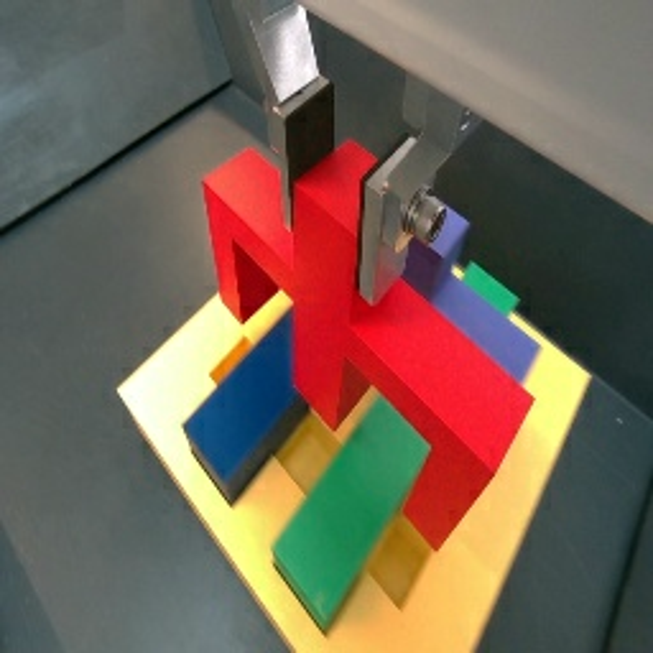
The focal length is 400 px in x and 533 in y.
[request] From the camera's viewpoint, is the spot at pixel (562, 577) closer in than the spot at pixel (332, 493)?
[reply] No.
[request] Are the camera and the spot at pixel (256, 279) separated by more than 16 inches?
[reply] No.
[request] How much distance separates the camera from the spot at pixel (49, 473), in inches? No need to be exact.
[reply] Estimated at 11 inches.
[request] In this picture, how far from the camera is the spot at pixel (29, 513), in inches? No need to be exact.
[reply] Looks like 11 inches.
